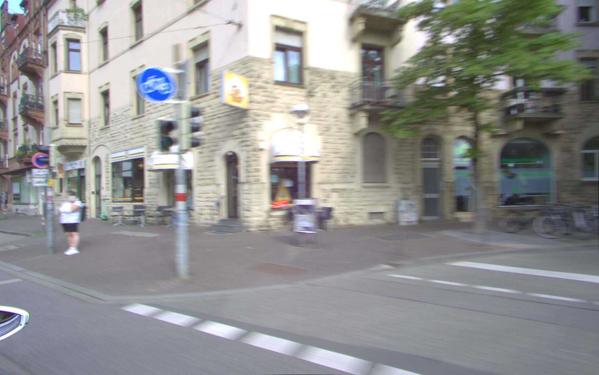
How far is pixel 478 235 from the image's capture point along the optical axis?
31.3ft

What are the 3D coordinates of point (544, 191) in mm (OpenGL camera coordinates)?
(11315, 99, -14184)

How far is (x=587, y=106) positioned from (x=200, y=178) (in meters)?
17.8

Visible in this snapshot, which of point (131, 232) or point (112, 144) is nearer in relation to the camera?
point (131, 232)

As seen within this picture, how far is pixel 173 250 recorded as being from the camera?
799 cm

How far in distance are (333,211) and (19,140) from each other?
1335 inches

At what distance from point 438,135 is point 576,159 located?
22.7ft

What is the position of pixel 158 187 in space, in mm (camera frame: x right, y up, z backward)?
(-6606, 282, -14254)

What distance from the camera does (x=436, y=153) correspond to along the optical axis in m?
13.9

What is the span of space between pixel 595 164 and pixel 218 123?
19.6 metres

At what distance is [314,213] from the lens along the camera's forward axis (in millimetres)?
7997

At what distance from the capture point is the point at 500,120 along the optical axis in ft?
45.8

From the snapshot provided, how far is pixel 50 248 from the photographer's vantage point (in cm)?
823

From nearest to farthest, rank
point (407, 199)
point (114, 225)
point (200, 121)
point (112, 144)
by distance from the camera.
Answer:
point (200, 121)
point (407, 199)
point (114, 225)
point (112, 144)

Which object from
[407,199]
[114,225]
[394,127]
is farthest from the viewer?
[114,225]

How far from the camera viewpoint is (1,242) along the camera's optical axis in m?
11.0

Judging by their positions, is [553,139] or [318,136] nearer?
[318,136]

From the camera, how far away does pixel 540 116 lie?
520 inches

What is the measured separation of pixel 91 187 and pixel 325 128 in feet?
50.9

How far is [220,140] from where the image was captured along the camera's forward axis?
11.6 metres

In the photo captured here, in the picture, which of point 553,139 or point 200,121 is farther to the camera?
point 553,139

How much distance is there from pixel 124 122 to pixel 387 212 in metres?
14.0

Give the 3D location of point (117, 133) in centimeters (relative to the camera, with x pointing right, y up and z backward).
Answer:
(-995, 314, -1671)
